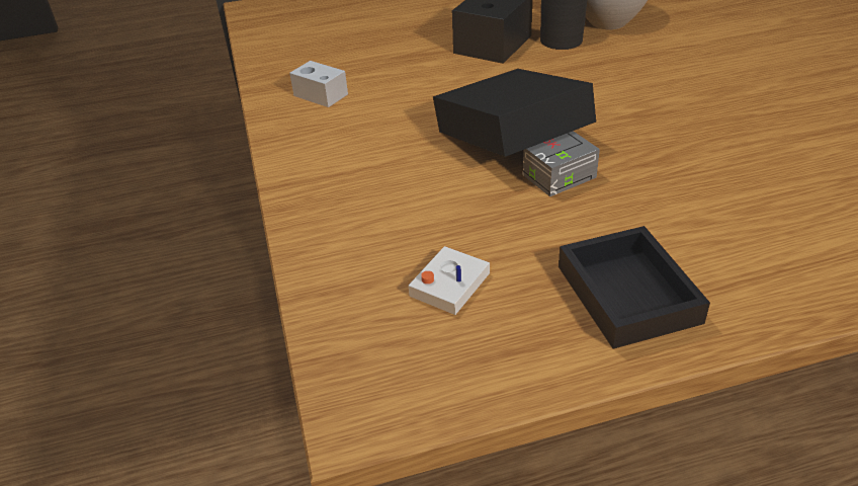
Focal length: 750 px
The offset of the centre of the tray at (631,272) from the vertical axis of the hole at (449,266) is 0.166 meters.
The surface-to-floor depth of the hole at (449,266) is 0.004 meters.
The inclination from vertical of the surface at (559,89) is 76°.
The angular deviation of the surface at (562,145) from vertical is 90°.
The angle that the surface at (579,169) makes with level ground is 90°.
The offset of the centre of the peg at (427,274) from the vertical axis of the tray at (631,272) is 0.183 meters.
